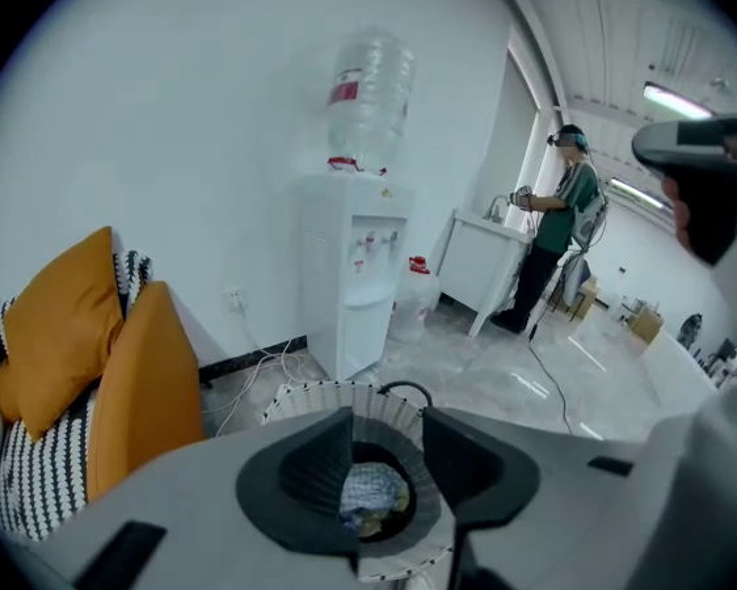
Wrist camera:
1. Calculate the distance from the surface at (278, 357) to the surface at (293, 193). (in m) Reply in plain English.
That's roughly 0.80 m.
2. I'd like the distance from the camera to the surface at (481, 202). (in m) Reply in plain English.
It's 1.46 m away.
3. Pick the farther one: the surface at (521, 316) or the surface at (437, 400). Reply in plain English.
The surface at (521, 316) is further.
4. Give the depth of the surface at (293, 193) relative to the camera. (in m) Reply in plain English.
Around 0.69 m.
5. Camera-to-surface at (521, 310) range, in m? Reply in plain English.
The camera is 1.44 m from the surface at (521, 310).
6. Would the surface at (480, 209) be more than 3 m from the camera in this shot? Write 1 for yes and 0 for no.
0
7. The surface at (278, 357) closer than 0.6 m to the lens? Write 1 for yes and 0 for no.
0
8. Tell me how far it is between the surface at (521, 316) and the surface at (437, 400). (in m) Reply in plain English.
Close to 1.21 m.
